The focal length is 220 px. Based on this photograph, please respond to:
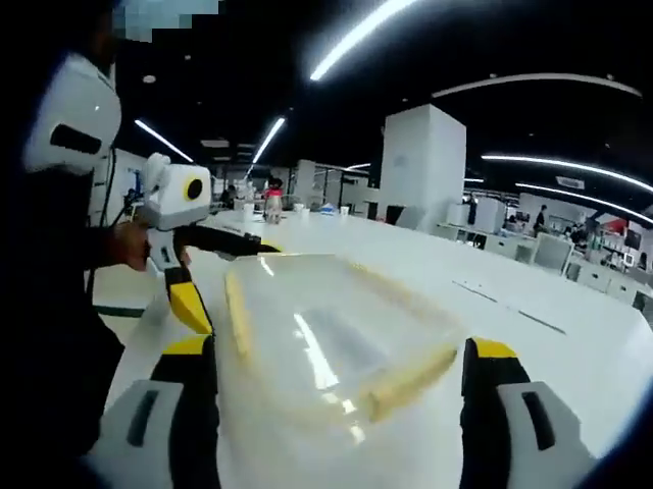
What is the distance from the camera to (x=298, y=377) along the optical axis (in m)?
0.158

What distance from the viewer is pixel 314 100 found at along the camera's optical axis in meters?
3.022

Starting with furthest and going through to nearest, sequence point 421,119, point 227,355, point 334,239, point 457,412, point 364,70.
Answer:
point 421,119 → point 364,70 → point 334,239 → point 227,355 → point 457,412

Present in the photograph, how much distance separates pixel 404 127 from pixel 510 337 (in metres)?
3.652

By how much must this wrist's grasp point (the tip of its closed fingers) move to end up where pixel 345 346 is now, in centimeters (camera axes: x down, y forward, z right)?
(4.5, 7.5, -0.5)

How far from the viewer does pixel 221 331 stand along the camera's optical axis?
20.3 cm

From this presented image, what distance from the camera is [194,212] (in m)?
0.199

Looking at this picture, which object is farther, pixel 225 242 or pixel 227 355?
pixel 225 242

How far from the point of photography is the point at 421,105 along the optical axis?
2738mm

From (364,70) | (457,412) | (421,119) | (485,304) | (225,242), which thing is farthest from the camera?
(421,119)

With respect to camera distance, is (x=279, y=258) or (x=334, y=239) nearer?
(x=279, y=258)

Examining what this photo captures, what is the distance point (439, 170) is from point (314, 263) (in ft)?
10.607

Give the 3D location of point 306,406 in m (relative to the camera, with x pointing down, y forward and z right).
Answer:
(0.120, 0.128, -0.024)

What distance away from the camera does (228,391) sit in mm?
127

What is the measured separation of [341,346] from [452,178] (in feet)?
11.642

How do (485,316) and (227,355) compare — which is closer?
(227,355)

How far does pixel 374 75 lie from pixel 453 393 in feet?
10.697

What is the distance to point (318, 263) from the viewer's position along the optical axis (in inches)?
10.37

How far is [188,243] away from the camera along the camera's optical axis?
0.216 meters

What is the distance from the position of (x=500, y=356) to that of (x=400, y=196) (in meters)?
3.452

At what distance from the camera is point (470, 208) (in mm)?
2463

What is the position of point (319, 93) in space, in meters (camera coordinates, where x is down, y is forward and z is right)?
(-2.494, 2.793, -0.304)

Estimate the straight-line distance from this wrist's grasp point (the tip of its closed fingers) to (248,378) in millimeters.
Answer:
107

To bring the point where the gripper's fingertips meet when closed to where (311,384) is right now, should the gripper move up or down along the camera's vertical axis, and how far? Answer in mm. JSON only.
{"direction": "down", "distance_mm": 59}

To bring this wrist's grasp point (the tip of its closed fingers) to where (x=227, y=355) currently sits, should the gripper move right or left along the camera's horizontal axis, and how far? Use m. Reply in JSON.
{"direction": "left", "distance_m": 0.120}

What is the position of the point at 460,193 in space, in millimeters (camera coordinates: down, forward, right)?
(-931, 3135, 2059)

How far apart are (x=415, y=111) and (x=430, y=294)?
3.506 meters
